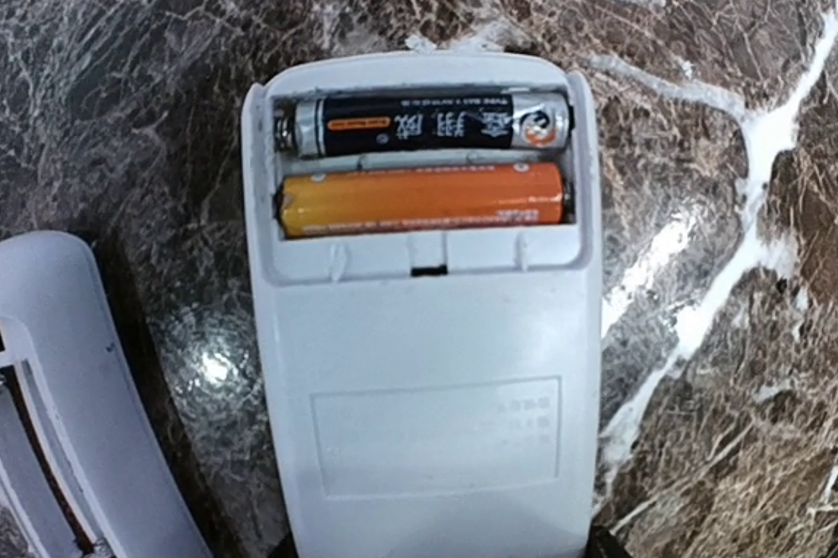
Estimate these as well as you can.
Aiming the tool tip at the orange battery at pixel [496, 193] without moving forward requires 0.6 cm right and 7.0 cm up.
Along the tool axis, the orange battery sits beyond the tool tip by 0.9 cm.
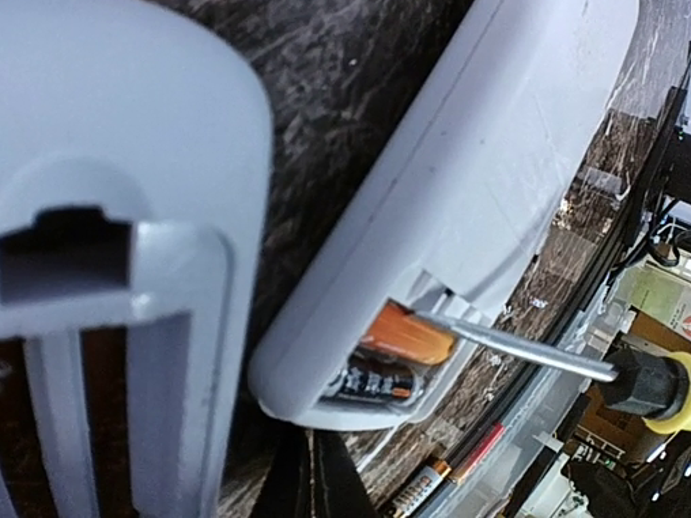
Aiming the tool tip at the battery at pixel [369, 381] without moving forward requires 1.0 cm right and 2.3 cm up.
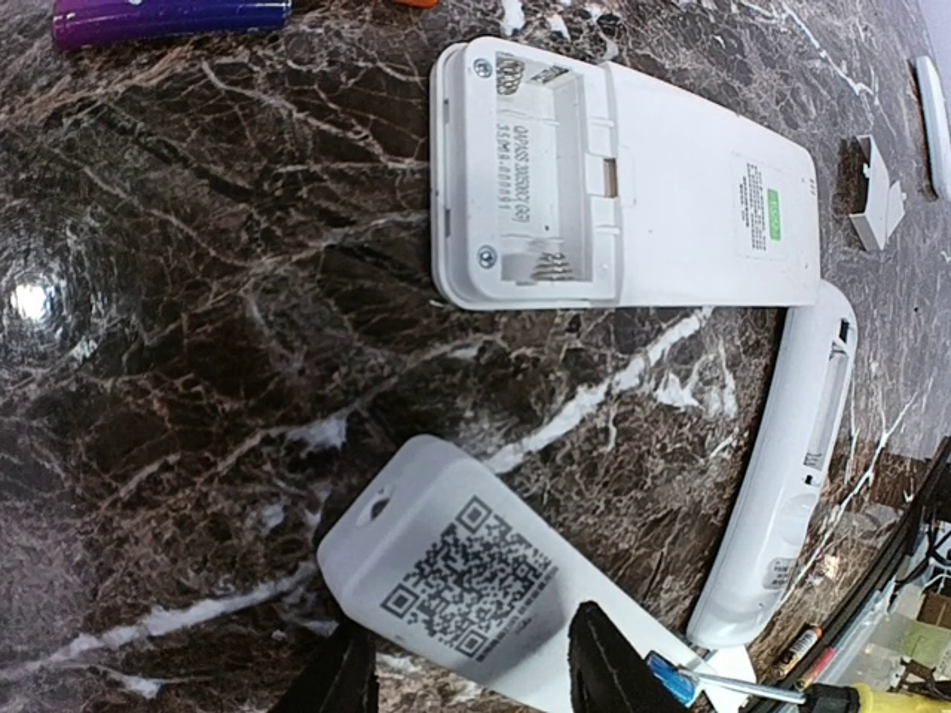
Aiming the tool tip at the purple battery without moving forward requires 6.5 cm left and 11.5 cm up.
